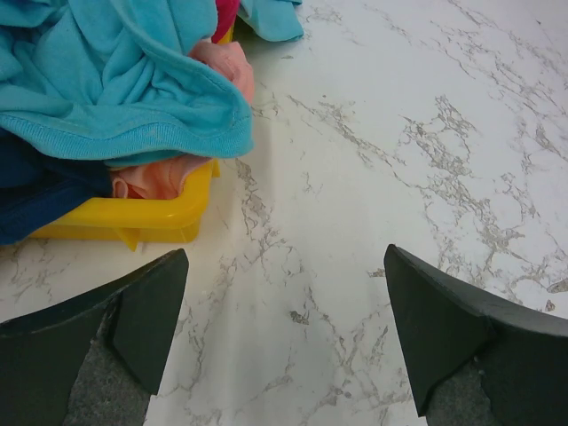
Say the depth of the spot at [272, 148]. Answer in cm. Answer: The spot at [272, 148] sits 27.8 cm from the camera.
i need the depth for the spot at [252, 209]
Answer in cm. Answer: The spot at [252, 209] is at a depth of 24.8 cm.
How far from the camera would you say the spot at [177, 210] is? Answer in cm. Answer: The distance between the lens and the spot at [177, 210] is 17.6 cm.
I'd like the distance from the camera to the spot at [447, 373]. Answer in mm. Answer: From the viewpoint of this photo, the spot at [447, 373] is 92 mm away.
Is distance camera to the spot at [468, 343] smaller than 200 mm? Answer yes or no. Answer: yes
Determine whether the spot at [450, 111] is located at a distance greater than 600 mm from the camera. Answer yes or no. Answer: no
